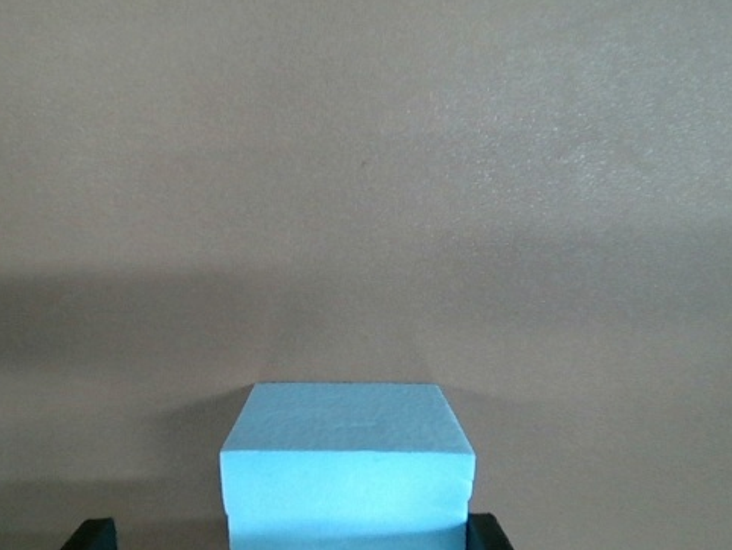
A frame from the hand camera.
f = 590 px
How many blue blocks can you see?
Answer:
There is one blue block.
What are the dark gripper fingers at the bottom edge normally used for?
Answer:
Grasping and holding objects.
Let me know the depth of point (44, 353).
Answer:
Roughly 18.7 centimeters from the viewpoint.
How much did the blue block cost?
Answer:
Can't tell from the photo.
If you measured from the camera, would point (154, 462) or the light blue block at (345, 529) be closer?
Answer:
the light blue block at (345, 529)
